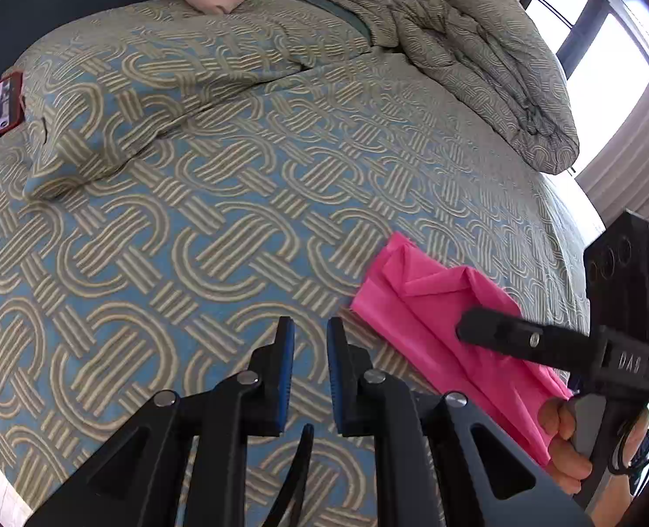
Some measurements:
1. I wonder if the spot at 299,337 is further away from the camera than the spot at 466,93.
no
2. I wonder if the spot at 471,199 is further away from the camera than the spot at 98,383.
yes
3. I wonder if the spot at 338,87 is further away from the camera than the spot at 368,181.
yes
